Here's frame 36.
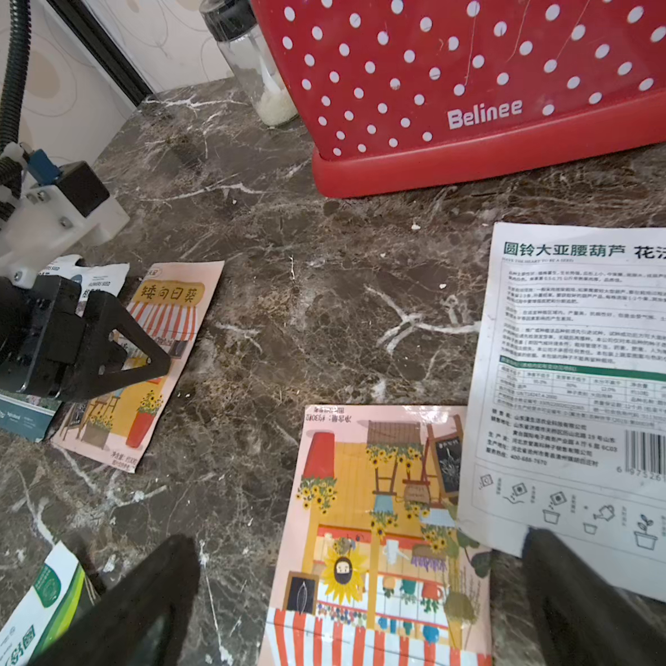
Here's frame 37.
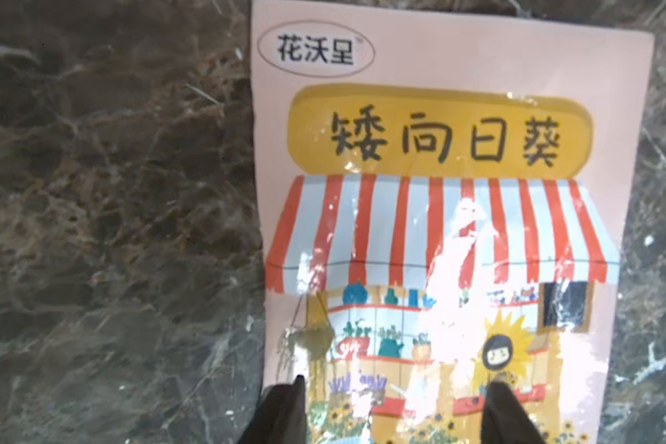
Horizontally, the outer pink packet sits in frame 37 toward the right.
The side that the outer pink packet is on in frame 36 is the left.
